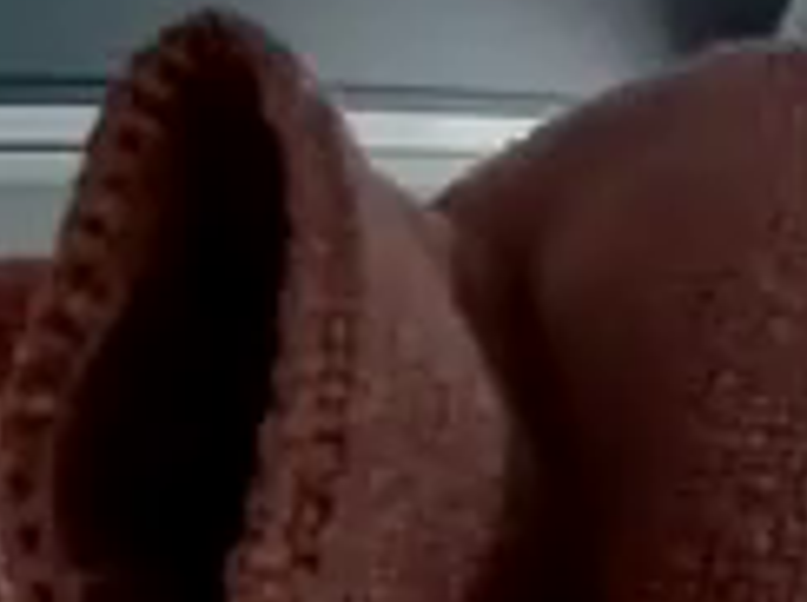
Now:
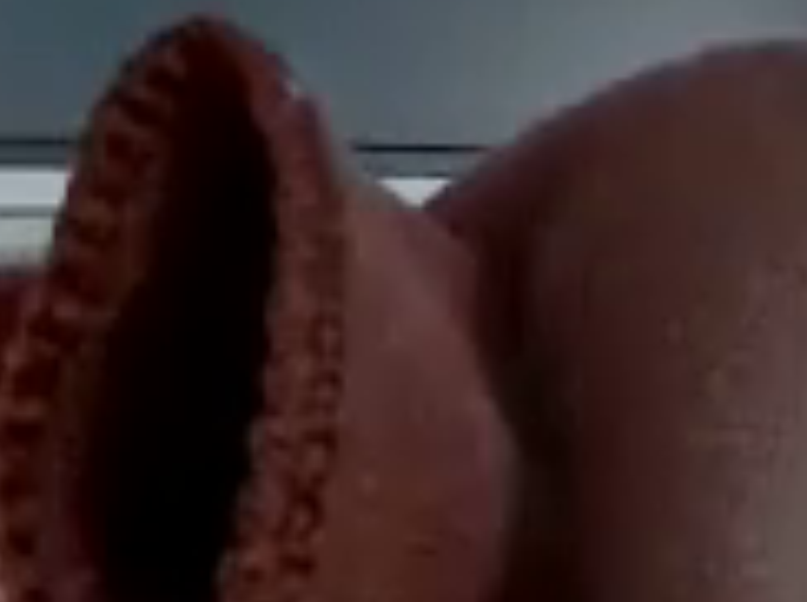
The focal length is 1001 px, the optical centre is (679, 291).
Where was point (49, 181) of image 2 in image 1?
out of view
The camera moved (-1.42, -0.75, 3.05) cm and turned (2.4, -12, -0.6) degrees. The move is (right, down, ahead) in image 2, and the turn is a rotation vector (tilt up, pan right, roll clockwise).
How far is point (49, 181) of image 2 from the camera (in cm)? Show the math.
Match in image 1: out of view, so can't triangulate
Estimated depth ≈ 23.2 cm
